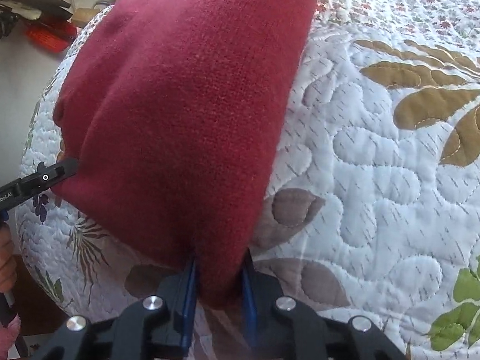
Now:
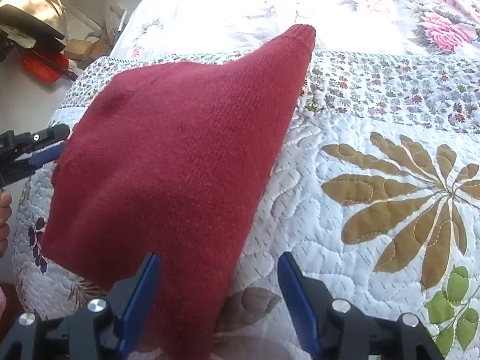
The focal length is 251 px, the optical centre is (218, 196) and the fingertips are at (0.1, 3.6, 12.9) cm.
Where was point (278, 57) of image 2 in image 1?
out of view
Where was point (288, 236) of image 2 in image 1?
[327, 122]
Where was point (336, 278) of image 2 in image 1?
[396, 172]
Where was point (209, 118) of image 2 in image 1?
out of view
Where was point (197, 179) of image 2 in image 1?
[210, 56]
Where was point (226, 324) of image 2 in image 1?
[250, 244]
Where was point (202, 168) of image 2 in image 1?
[215, 44]
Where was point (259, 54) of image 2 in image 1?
out of view
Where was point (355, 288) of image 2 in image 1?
[421, 185]
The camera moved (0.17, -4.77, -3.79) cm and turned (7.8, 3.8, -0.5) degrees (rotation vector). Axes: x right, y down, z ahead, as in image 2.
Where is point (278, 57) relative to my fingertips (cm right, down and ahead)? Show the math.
Same point in image 1: out of view, so can't triangulate
Depth by eye ≈ 18.0 cm
Right of the camera ≈ 4.9 cm
Down from the camera ≈ -11.5 cm
Offset = (right, down, depth) - fingertips = (4.9, -11.5, 18.0) - (0.1, 3.6, 12.9) = (4.8, -15.1, 5.1) cm
Is that point where the fingertips would close? no
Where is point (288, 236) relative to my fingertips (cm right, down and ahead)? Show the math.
Same point in image 1: (327, 122)
Lens distortion: too large to triangulate
Depth by eye ≈ 16.0 cm
Right of the camera = (x - centre x) × depth / focal length = (288 - 218) × 16.0 / 251 = 4.5 cm
Down from the camera = (y - centre y) × depth / focal length = (236 - 196) × 16.0 / 251 = 2.5 cm
Offset = (right, down, depth) - fingertips = (4.5, 2.5, 16.0) - (0.1, 3.6, 12.9) = (4.4, -1.1, 3.1) cm
Is that point where the fingertips would close? no
